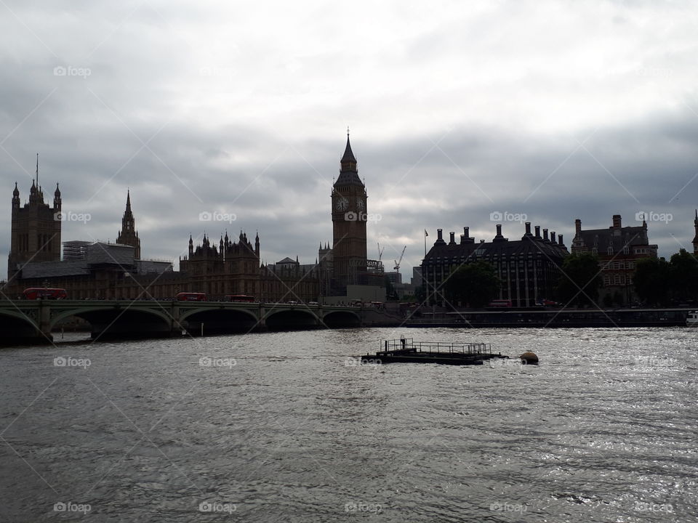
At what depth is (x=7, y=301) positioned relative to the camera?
6278 centimetres

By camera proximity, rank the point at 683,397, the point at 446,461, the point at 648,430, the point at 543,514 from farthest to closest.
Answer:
the point at 683,397
the point at 648,430
the point at 446,461
the point at 543,514

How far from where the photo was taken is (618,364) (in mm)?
42312

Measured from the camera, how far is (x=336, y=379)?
38.3 meters

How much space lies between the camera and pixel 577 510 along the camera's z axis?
50.5ft

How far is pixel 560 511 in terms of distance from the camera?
50.4 ft

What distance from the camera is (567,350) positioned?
53719 millimetres

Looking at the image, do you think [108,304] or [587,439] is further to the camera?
[108,304]

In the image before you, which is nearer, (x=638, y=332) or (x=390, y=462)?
(x=390, y=462)

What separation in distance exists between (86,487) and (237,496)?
4551 millimetres

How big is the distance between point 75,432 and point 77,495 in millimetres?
7707

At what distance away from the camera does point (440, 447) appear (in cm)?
2081

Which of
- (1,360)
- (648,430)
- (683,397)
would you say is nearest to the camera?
(648,430)

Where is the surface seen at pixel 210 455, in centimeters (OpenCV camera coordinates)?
(-460, 643, 2041)

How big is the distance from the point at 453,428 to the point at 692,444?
812 centimetres

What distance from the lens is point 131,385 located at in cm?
3597

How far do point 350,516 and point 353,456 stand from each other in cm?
485

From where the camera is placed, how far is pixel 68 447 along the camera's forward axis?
2152 cm

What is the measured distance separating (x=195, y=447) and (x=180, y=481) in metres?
3.61

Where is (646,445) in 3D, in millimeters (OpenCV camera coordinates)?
(10062, 6244, 20828)

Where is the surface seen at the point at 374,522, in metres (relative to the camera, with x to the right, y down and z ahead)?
(0.62, 6.31, 14.85)

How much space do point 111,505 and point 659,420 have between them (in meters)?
20.3

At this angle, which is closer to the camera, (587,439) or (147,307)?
(587,439)
